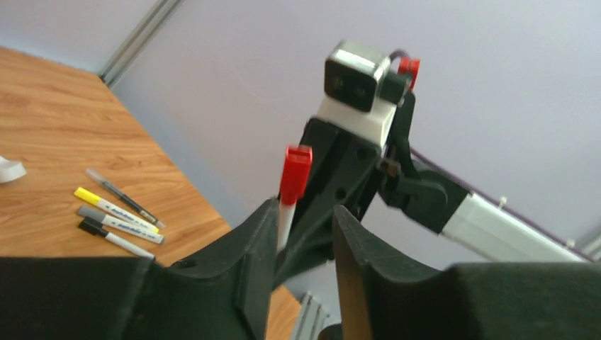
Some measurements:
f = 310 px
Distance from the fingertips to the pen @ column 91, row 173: 0.443 m.
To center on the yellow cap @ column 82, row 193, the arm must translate left.
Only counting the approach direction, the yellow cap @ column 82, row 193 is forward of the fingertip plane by 0.155 m.
